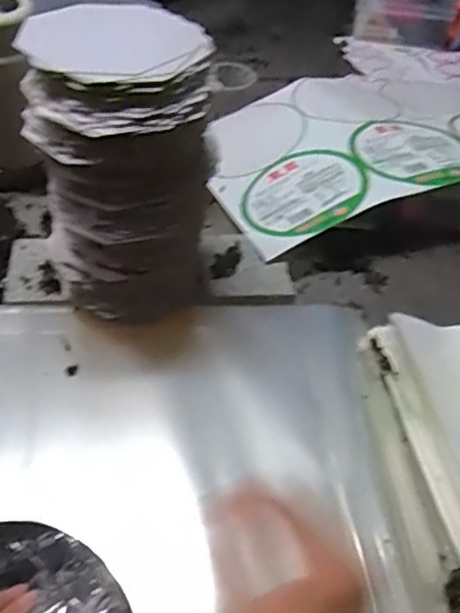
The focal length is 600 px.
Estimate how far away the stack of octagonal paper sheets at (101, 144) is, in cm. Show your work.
Opposite edges: (114, 5), (114, 320)
Physical span ~ 30.0 cm
Apparent span = 320 - 5 = 315 px
Distance from the camera = focal length * physical span / apparent span = 600 * 30.0 / 315 = 57.1 cm
